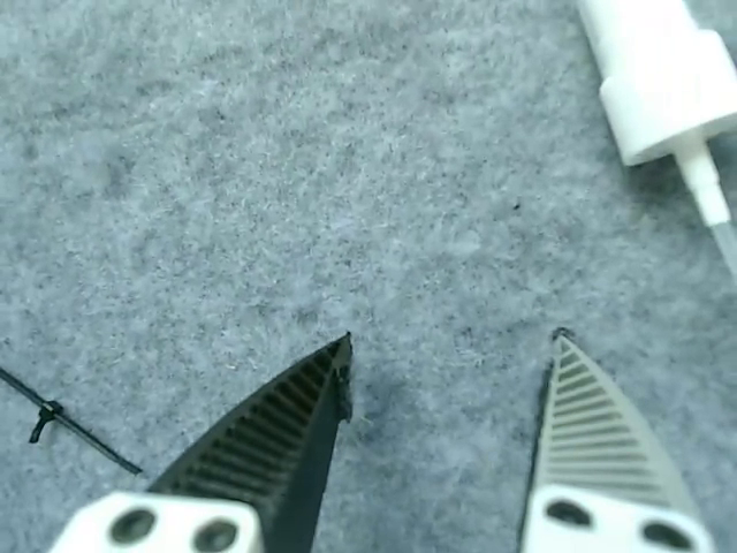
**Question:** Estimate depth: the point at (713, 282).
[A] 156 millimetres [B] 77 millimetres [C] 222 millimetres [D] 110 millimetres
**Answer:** [D]

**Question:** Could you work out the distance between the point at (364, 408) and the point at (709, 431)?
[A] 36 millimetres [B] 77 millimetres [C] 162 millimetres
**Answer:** [B]

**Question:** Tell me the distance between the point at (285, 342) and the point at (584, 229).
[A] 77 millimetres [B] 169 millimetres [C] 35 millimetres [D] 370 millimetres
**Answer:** [A]

